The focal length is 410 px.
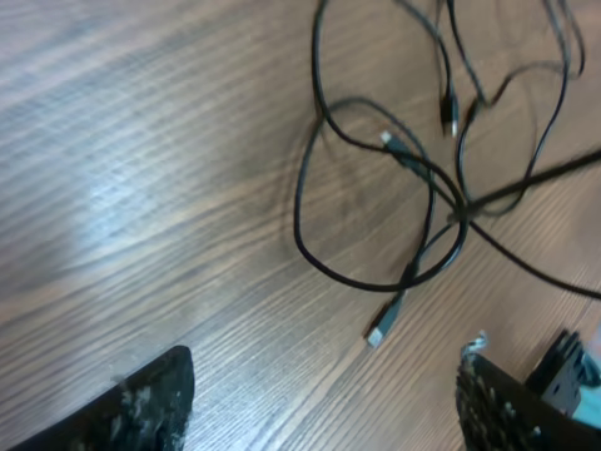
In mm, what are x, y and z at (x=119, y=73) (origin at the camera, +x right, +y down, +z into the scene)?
(-108, -92, 252)

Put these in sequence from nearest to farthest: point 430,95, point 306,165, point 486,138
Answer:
point 306,165, point 430,95, point 486,138

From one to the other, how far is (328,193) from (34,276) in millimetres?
200

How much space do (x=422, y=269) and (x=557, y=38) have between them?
392mm

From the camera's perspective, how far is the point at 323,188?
325 mm

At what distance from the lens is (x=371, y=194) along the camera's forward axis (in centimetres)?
35.0

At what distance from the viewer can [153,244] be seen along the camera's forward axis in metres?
0.261

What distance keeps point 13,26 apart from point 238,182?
14.7cm

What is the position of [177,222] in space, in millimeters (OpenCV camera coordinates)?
(-79, -2, 269)

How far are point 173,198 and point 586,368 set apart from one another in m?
0.545

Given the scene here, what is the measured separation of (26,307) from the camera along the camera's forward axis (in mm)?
229

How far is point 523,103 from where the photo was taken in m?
0.470

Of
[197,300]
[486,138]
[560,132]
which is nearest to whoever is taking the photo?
[197,300]

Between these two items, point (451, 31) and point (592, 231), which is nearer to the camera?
point (451, 31)

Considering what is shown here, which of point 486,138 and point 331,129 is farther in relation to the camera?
point 486,138

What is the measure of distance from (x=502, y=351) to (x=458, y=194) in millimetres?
194

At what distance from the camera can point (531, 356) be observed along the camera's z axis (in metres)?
0.477

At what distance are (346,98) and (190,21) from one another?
0.427 feet

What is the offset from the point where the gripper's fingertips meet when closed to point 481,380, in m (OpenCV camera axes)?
(0.030, -0.002, -0.016)

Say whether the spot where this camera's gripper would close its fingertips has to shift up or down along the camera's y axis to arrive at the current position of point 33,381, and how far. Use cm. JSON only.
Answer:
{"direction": "down", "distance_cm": 5.1}

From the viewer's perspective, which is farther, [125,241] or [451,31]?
[451,31]

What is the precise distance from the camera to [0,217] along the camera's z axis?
0.735ft

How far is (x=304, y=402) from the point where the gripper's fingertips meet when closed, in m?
0.244

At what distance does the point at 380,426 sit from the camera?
354 mm

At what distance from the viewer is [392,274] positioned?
0.362 metres

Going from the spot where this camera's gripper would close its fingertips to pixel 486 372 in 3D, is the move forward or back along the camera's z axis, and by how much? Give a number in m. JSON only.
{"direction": "back", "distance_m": 0.017}

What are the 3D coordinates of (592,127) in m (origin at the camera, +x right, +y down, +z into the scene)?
(0.429, -0.145, 0.561)
